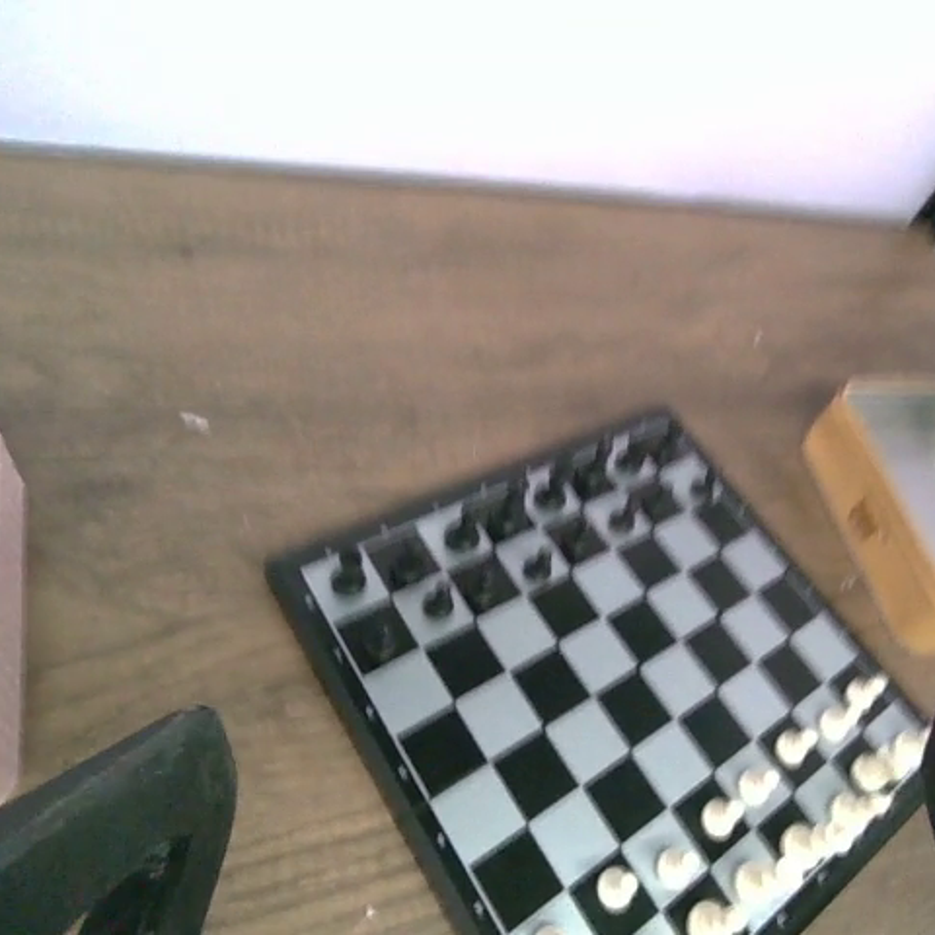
Prompt: camera view, up or down, to get the fingers pointed at the cream-white pawn seen at column 616, row 885
Tell me briefly.
Response: Down, as the camera sees it.

Prompt: how much to nudge the hand left or right for the cream-white pawn seen at column 616, row 885
(in centimeters) Tell me briefly.
Response: Around 2 centimetres right.

Prompt: What is the forward (approach-axis) distance from the jaw tips to the cream-white pawn seen at column 616, row 885? (in centimeters) Tell me briefly.
Response: 16 centimetres in the pointing direction.

Prompt: How far would the fingers have to move in a straight line to touch the board seen at column 573, row 676? (in centimeters) Tell me briefly.
Response: About 30 centimetres.

